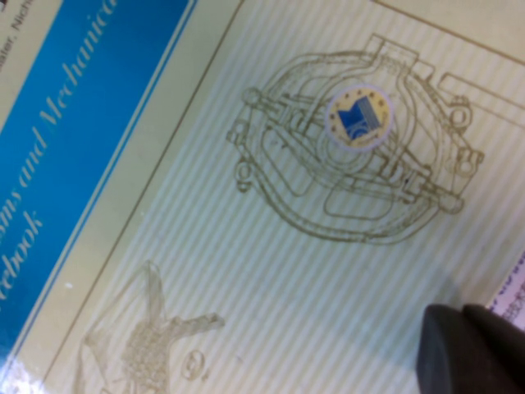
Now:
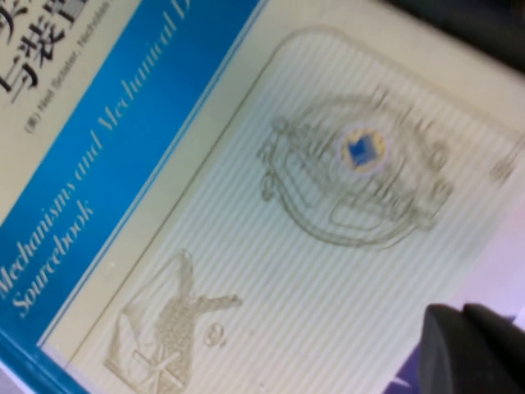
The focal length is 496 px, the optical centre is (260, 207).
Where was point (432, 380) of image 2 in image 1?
on the gripper
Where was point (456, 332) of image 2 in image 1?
on the gripper
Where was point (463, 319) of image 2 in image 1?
on the gripper
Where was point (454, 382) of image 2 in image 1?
on the gripper
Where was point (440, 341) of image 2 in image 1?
on the gripper
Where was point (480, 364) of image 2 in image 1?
on the gripper
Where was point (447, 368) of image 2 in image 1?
on the gripper
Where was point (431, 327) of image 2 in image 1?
on the gripper
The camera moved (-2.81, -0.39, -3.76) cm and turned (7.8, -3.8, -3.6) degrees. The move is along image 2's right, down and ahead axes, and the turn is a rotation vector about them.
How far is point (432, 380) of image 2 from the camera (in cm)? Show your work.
Same point in image 1: it moves with the camera, so can't triangulate
Depth ≈ 10.8 cm
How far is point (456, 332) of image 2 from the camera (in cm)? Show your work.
Same point in image 1: it moves with the camera, so can't triangulate
Depth ≈ 9.9 cm
